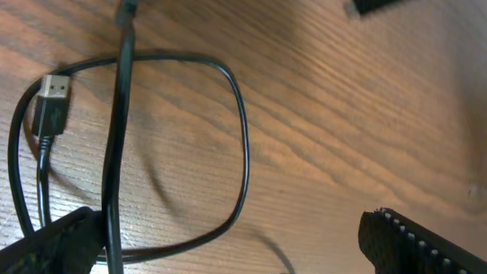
Would the gripper have to move left or right to meet the black USB plug located at (52, 104)?
Left
Report the black USB plug located at (52, 104)'s offset above or below the gripper's aim line in the end effector's frame. Measure in centimeters.
Up by 1.1 centimetres
